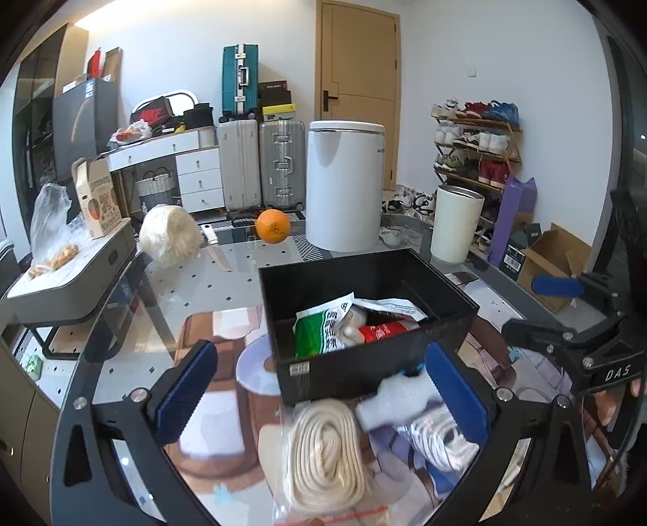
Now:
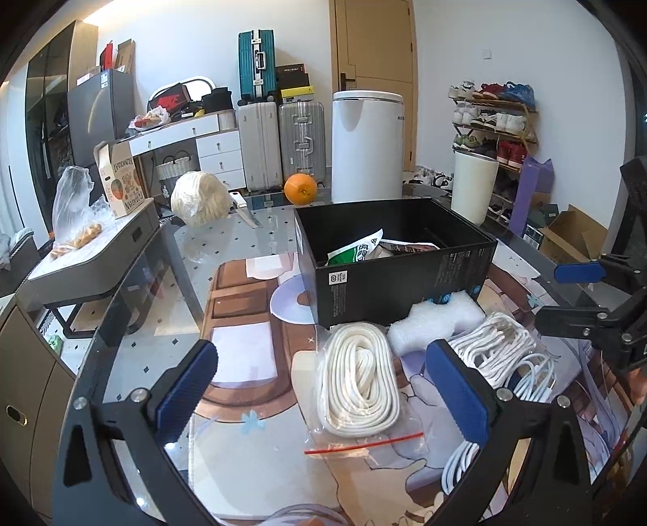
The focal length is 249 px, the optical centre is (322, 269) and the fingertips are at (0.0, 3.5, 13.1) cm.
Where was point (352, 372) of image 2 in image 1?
[317, 453]
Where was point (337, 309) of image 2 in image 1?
[302, 391]
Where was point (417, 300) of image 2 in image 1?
[388, 373]
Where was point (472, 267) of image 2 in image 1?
[449, 336]
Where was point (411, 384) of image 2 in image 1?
[378, 460]
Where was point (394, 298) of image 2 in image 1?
[363, 372]
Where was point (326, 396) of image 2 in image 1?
[291, 478]
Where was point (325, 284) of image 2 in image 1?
[286, 375]
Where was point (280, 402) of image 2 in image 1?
[249, 476]
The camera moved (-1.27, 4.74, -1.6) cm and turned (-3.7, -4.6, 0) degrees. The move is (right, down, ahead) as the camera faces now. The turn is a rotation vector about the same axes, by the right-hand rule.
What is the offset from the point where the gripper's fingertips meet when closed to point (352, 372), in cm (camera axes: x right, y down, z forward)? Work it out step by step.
Same point in image 1: (317, 453)
Lens distortion: too large to triangulate
Depth ≈ 15.6 cm
Right of the camera ≈ 2.0 cm
Down from the camera ≈ 6.9 cm
From the fingertips = (right, down, depth) - fingertips = (2.0, 6.9, 15.6) - (0.0, 3.5, 13.1) = (2.0, 3.4, 2.5) cm
Between the fingers? no
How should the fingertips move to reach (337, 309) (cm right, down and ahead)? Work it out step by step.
Same point in image 1: (302, 391)
Lens distortion: too large to triangulate
Depth ≈ 18.5 cm
Right of the camera = (x - centre x) · depth / focal length = (337 - 322) · 18.5 / 249 = 1.1 cm
Down from the camera = (y - centre y) · depth / focal length = (309 - 269) · 18.5 / 249 = 3.0 cm
From the fingertips = (right, down, depth) - fingertips = (1.1, 3.0, 18.5) - (0.0, 3.5, 13.1) = (1.1, -0.5, 5.4) cm
Between the fingers? no
